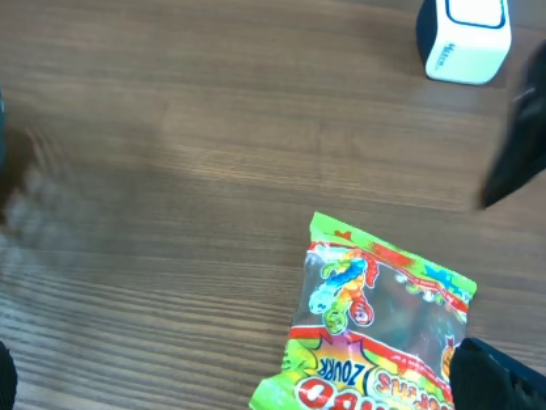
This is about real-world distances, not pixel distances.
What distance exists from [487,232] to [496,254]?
0.92 inches

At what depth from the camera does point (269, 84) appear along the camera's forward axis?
0.492 m

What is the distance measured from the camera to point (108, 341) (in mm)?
285

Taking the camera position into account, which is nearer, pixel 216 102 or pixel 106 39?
pixel 216 102

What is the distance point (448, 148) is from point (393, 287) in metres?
0.222

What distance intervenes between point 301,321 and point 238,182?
151 millimetres

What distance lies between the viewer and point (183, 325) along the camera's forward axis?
0.989 feet

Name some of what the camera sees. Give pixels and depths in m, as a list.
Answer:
- bag [379, 337]: 0.282 m

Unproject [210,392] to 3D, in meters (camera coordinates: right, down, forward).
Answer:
(-0.042, 0.125, 0.278)

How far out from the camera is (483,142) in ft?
1.598

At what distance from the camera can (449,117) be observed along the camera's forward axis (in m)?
0.506

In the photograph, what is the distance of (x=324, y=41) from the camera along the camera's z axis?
1.856 ft

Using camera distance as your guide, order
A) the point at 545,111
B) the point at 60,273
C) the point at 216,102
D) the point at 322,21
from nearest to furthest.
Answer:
the point at 545,111 < the point at 60,273 < the point at 216,102 < the point at 322,21

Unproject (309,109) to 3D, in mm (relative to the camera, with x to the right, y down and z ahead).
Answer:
(39, -105, 476)

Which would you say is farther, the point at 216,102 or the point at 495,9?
the point at 495,9

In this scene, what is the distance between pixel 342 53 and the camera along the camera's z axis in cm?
55.4

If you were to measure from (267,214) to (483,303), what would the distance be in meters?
0.191

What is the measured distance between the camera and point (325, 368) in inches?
10.59
